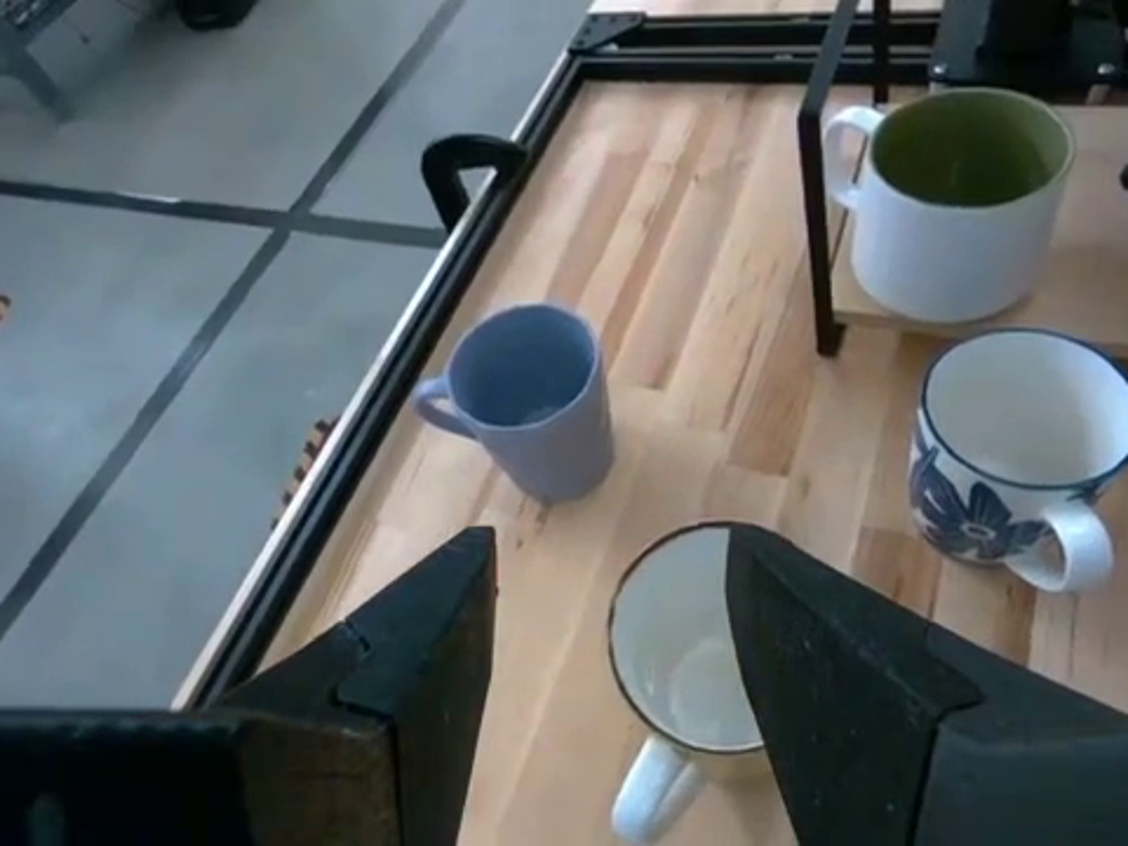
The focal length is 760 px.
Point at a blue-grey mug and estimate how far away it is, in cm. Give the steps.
Location: (518, 384)
Opposite edges: (462, 339), (614, 449)
Size in the image = sqrt((614 - 462)^2 + (449 - 339)^2) = 188 px
True size: about 11.3 cm
Depth = focal length * true size / size in the image = 760 * 11.3 / 188 = 45.7 cm
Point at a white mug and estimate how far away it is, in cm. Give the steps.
Location: (920, 224)
Opposite edges: (948, 90), (948, 320)
Size in the image = 320 - 90 = 230 px
True size: about 12.3 cm
Depth = focal length * true size / size in the image = 760 * 12.3 / 230 = 40.6 cm
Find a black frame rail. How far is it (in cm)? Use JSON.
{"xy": [619, 36], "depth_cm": 72.3}
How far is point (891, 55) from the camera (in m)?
0.62
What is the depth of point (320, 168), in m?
2.35
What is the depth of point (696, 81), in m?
0.69
